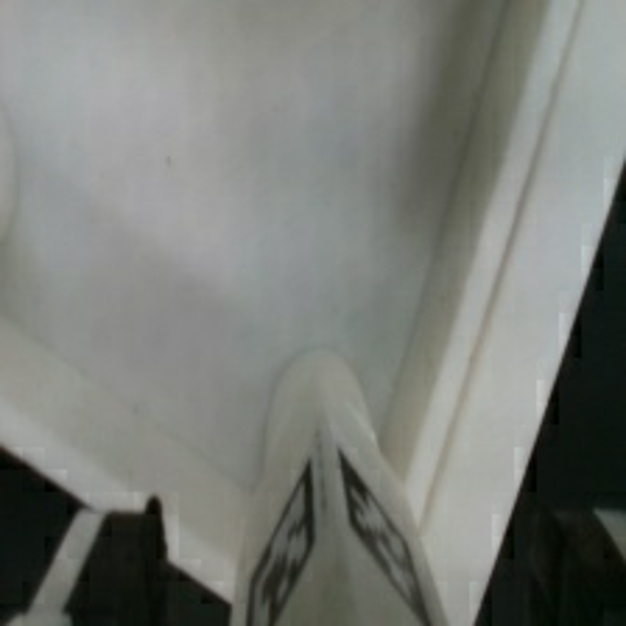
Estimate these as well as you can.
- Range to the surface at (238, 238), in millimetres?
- approx. 136 mm
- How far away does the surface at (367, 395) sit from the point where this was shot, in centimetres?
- approx. 14 cm
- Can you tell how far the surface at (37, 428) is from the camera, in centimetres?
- approx. 11 cm
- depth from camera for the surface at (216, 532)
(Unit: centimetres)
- approx. 12 cm
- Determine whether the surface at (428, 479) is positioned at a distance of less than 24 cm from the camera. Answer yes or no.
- yes
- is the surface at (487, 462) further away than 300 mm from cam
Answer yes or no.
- no
